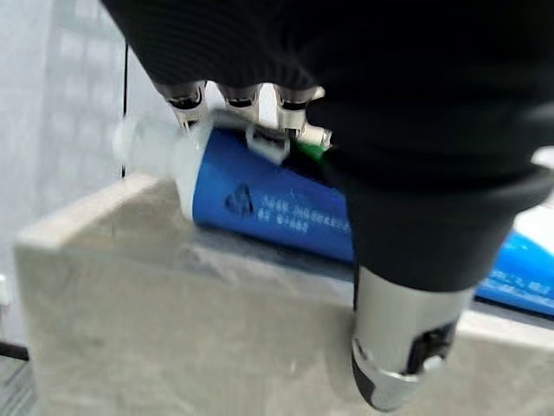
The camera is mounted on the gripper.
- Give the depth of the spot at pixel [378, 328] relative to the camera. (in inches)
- 3.1 inches.
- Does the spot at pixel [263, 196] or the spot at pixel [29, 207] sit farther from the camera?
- It would be the spot at pixel [29, 207].
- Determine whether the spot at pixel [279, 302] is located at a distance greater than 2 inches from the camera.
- yes
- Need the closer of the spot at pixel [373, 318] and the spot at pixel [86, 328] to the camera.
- The nearer one is the spot at pixel [373, 318].
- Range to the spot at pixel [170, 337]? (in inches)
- Depth: 4.9 inches.
